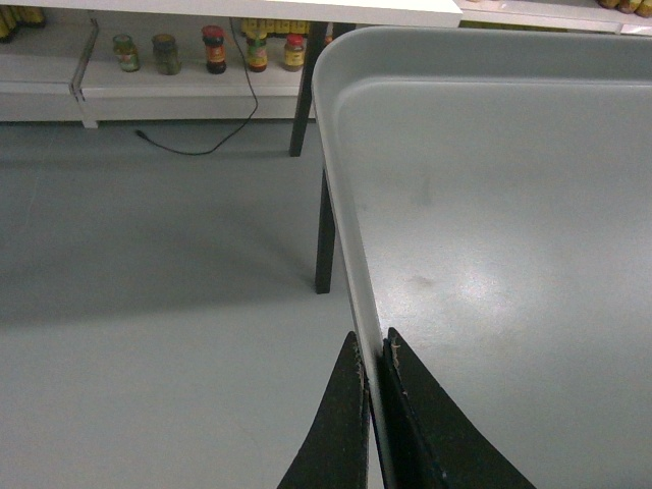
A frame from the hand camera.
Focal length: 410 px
Judging from the image, how far is the spot at (545, 147) from the spot at (519, 98) in inches?
=> 1.0 inches
How far apart, point to point, are the spot at (608, 349) and the spot at (229, 69) in inches?
=> 60.6 inches
Tell me how far it is between the spot at (445, 61) and the spot at (367, 143). [inches]
=> 1.8 inches
is the spot at (519, 98) behind the spot at (590, 243) depth-wise
Write 1 for yes and 0 for no.
=> 1
